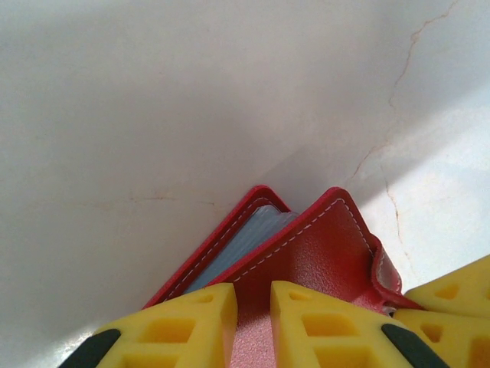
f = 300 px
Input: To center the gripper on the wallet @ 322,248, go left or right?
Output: right
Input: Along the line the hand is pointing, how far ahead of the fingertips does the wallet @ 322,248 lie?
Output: 11mm
